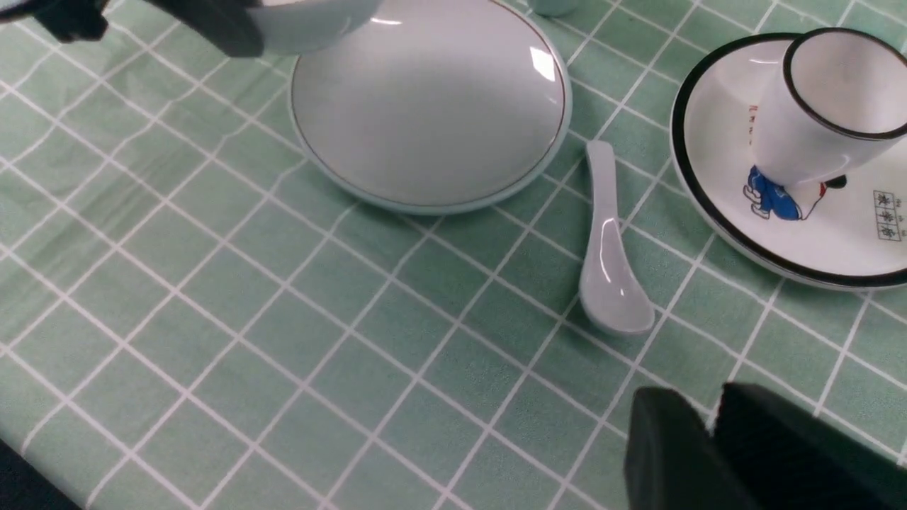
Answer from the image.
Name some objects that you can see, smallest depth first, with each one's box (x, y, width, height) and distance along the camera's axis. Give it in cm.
white cup: [753, 28, 154, 158]; 35.7 cm
white spoon: [580, 141, 75, 194]; 37.1 cm
white round plate: [670, 34, 237, 256]; 40.2 cm
white round plate: [291, 0, 281, 214]; 42.2 cm

